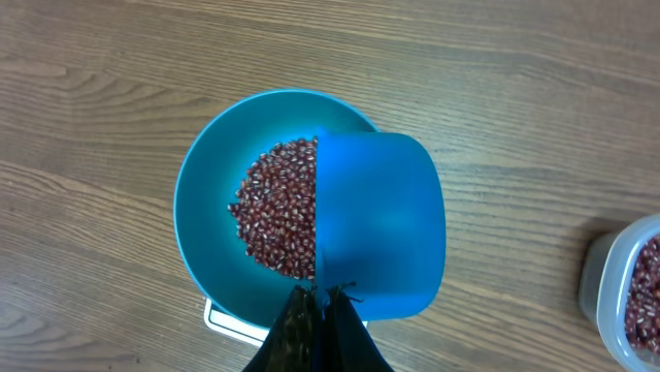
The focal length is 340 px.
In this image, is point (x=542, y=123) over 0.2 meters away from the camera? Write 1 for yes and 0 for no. 1
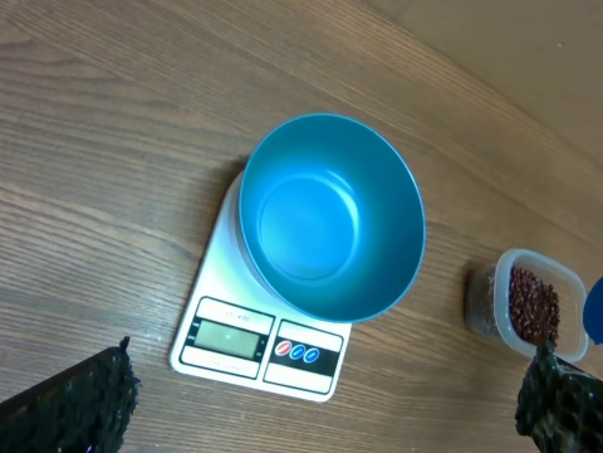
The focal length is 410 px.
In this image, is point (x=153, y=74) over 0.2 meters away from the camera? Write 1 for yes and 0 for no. 1
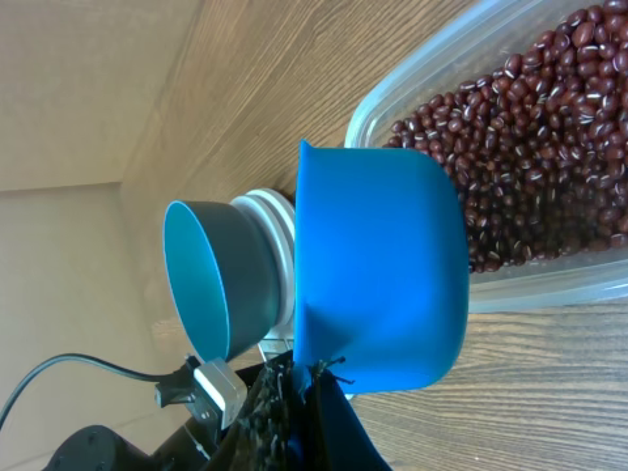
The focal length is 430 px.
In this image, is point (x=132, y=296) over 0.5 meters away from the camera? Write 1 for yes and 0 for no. 1
